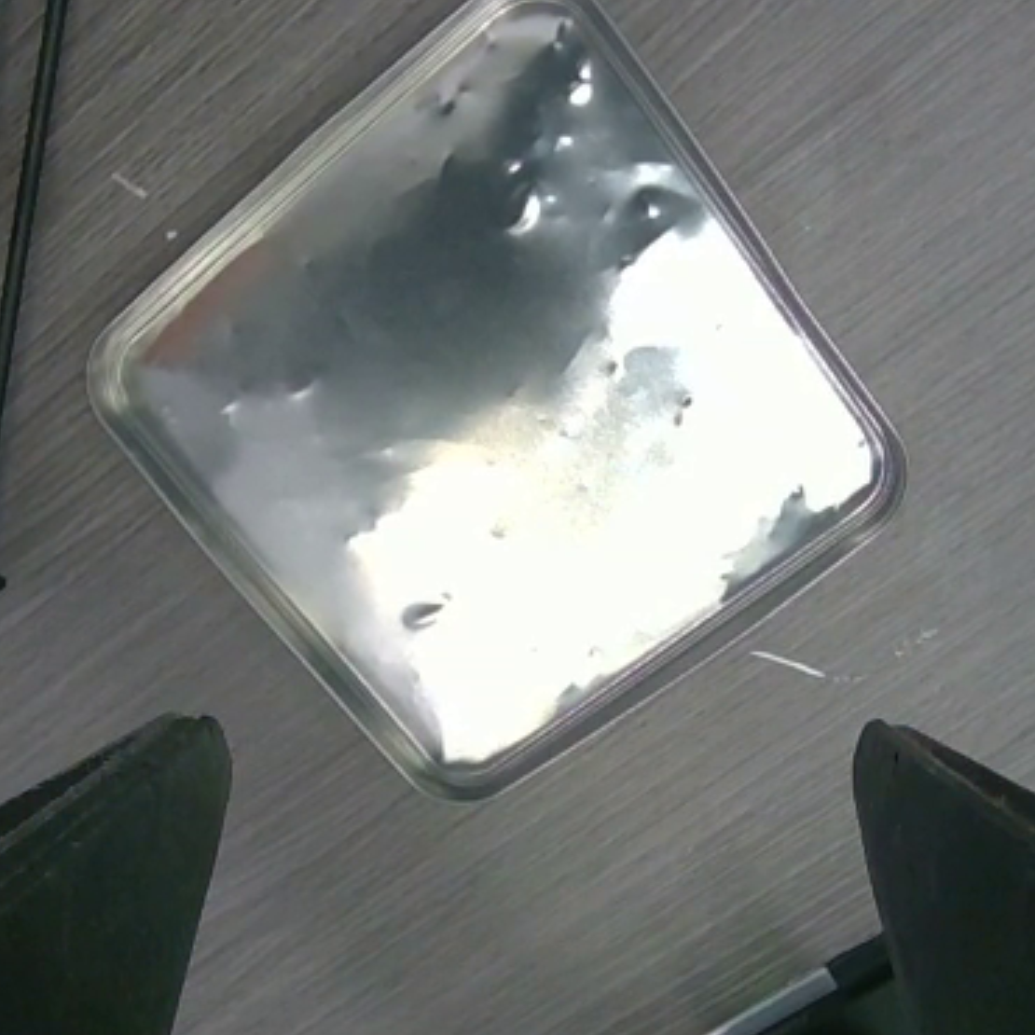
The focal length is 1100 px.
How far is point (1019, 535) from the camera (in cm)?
33.0
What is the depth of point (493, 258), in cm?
31.5
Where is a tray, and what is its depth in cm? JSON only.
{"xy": [488, 398], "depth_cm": 32.6}
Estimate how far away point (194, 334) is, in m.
0.326
